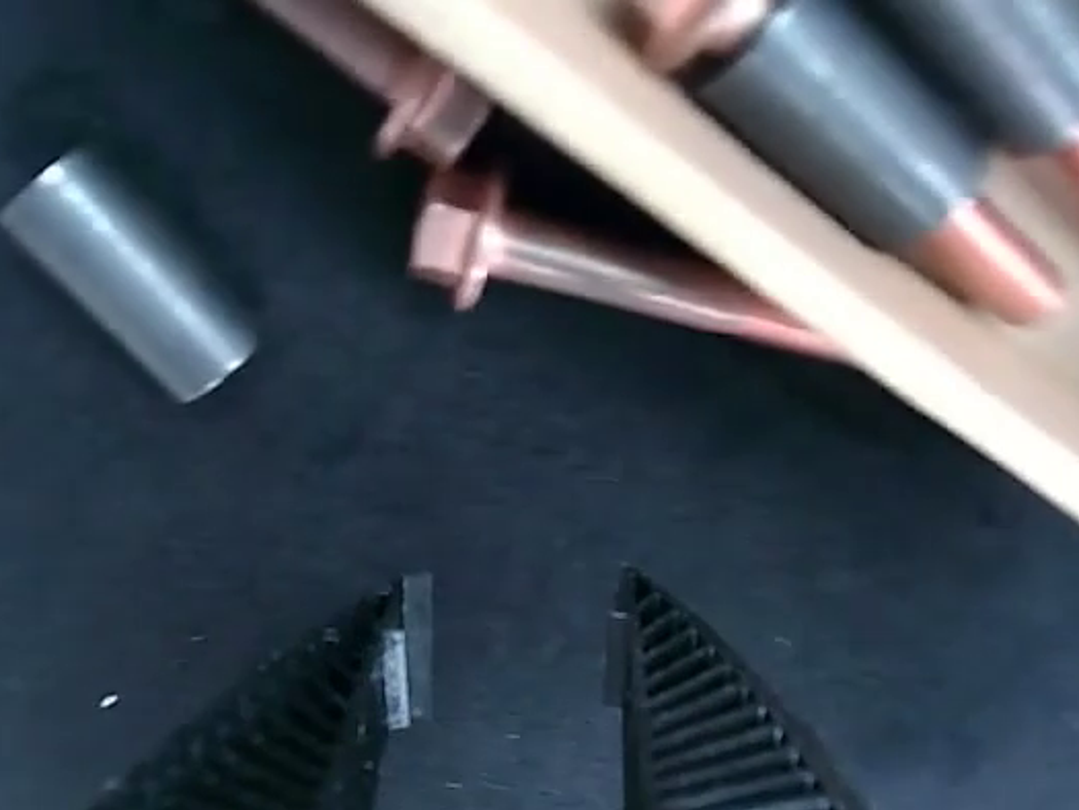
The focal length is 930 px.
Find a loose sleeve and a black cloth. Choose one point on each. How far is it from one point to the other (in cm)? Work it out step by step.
Loose sleeve: pixel (126, 276), depth ≈ 13.6 cm
Black cloth: pixel (543, 473), depth ≈ 15.1 cm
Difference in the image plane ≈ 6.7 cm
Depth difference = 15.1 - 13.6 = 1.5 cm
Total distance = √(difference in the image plane² + depth difference²) = √(6.7² + 1.5²) = 6.9 cm
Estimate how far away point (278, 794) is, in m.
0.091
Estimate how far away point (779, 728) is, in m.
0.096
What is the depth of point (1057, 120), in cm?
11.5
